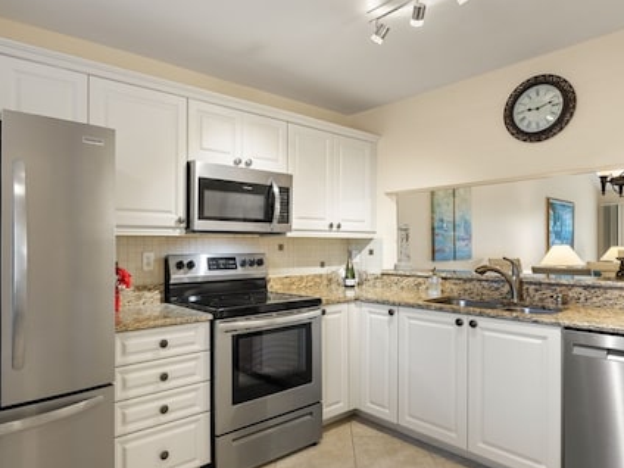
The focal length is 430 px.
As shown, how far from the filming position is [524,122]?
110 inches

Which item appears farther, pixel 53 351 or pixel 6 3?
pixel 6 3

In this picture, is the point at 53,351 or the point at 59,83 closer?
the point at 53,351

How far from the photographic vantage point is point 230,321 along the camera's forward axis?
7.41ft

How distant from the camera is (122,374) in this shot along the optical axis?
6.24 ft

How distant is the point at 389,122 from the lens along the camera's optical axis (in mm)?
3605

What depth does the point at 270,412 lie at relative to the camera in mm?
2414

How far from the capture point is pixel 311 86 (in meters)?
3.16

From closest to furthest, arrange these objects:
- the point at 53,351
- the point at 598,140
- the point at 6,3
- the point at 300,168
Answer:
the point at 53,351 → the point at 6,3 → the point at 598,140 → the point at 300,168

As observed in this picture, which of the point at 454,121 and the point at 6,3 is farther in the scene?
the point at 454,121

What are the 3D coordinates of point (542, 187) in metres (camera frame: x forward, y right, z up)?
(3.38, 1.76, 0.35)

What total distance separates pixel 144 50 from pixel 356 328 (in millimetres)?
2244

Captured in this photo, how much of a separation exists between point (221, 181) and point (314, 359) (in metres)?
1.25

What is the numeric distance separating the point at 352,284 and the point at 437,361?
115cm

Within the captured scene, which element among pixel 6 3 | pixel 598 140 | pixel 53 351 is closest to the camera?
pixel 53 351

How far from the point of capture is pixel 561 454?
2073mm

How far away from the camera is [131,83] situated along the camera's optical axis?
2.31 metres

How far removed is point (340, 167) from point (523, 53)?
1387mm

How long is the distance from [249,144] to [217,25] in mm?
752

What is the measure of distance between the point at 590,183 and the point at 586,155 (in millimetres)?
465

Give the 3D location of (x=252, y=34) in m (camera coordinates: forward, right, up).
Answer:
(2.39, -0.33, 1.09)

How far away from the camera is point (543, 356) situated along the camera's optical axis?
2.14 metres

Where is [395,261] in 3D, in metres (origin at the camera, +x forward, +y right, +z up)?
(3.66, 0.70, -0.24)
